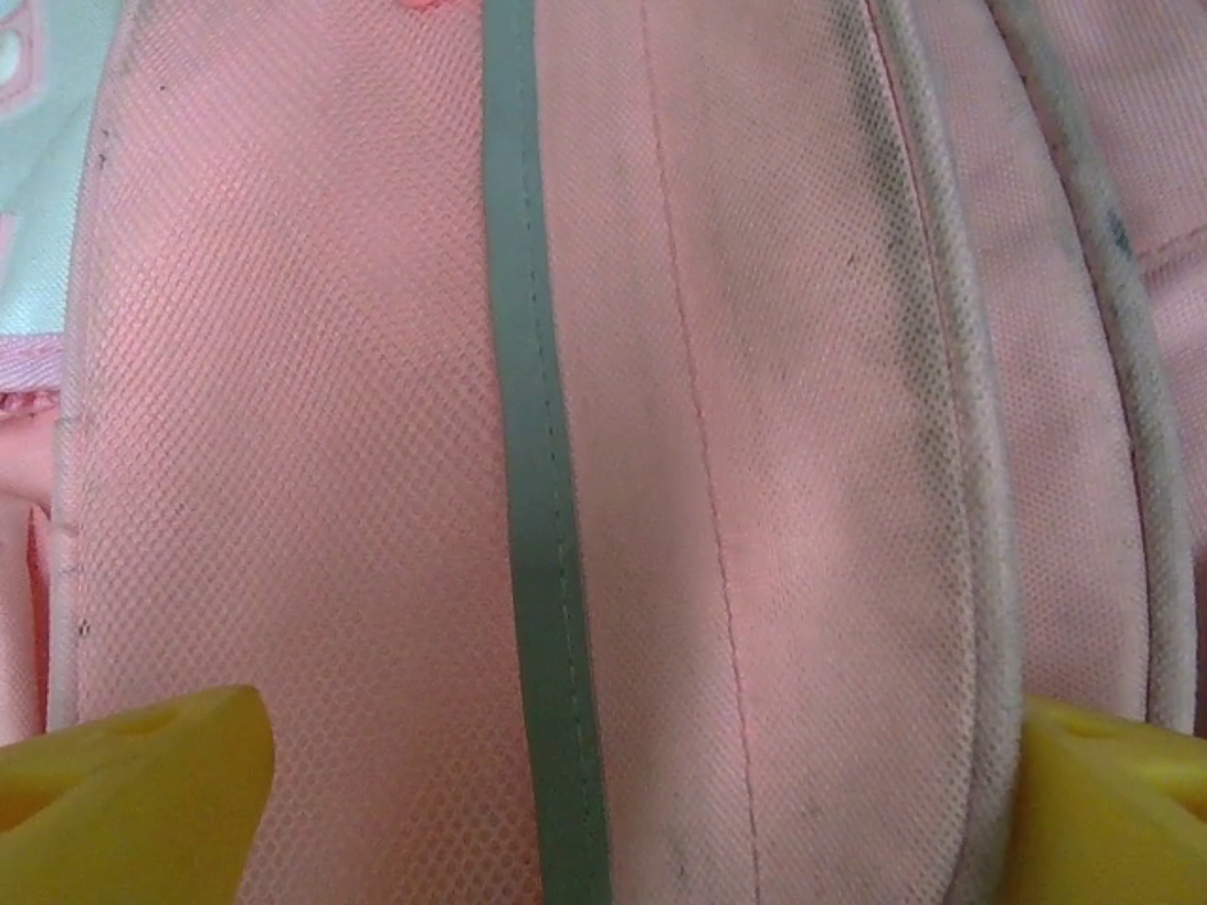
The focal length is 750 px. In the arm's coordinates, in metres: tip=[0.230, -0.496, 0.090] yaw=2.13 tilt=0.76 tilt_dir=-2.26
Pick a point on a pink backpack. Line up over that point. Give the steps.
Pink backpack: at (585, 551)
Where the gripper would land: (611, 728)
Gap right in the picture: about -0.001 m
Gap up in the picture: about 0.022 m
Picture right, in the arm's axes = (cos(yaw), sin(yaw)) = (cos(2.13), sin(2.13)) = (-0.531, 0.848)
Picture up, in the arm's axes = (-sin(yaw), cos(yaw)) = (-0.848, -0.531)
Move = gap right * picture right + gap up * picture up = -0.001 * (-0.531, 0.848) + 0.022 * (-0.848, -0.531) = (-0.018, -0.013) m
Goal = tip + move = (0.230, -0.496) + (-0.018, -0.013) = (0.212, -0.509) m
Distance to move = sqrt((-0.018)^2 + (-0.013)^2) = 0.022 m
Already lined up (within 0.02 m)? 0.022 >= 0.02, so no
